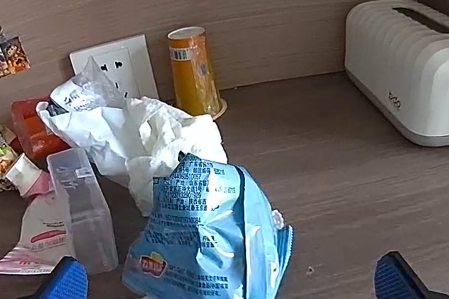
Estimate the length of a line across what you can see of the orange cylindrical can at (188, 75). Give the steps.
Physical span ≈ 3.9 cm
Endpoints: (173, 80), (212, 69)
Span in pixels = √((212 - 173)² + (80 - 69)²) = 41 px
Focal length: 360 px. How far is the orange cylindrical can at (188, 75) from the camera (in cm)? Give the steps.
Depth = focal length × physical span / span in pixels = 360 × 3.9 / 41 = 34.2 cm
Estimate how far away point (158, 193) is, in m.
0.171
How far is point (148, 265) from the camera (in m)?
0.174
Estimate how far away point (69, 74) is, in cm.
36.8
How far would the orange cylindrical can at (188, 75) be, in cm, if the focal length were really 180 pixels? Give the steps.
Depth = focal length × physical span / span in pixels = 180 × 3.9 / 41 = 17.1 cm
